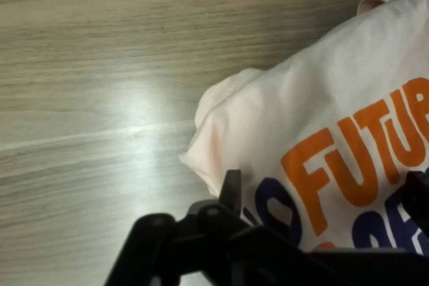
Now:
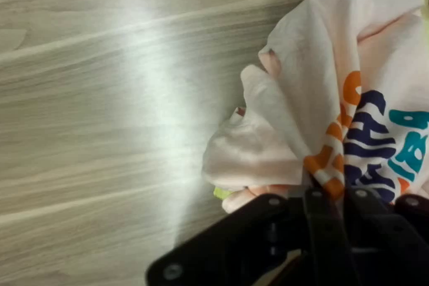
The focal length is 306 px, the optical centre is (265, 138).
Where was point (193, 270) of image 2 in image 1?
on the gripper
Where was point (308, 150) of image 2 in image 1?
moved
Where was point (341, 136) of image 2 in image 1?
moved
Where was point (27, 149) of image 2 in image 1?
out of view
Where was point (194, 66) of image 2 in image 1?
[154, 201]
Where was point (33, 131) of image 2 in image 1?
out of view
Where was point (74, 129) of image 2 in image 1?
out of view
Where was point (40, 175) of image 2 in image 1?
out of view
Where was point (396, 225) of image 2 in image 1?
on the gripper
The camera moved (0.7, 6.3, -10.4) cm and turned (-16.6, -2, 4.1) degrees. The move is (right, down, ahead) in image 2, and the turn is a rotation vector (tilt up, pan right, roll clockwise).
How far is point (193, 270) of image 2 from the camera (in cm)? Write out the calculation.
In image 1: it moves with the camera, so can't triangulate
Depth by eye ≈ 8.5 cm
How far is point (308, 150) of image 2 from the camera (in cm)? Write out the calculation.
In image 1: it moved, so can't triangulate
Depth by eye ≈ 15.9 cm
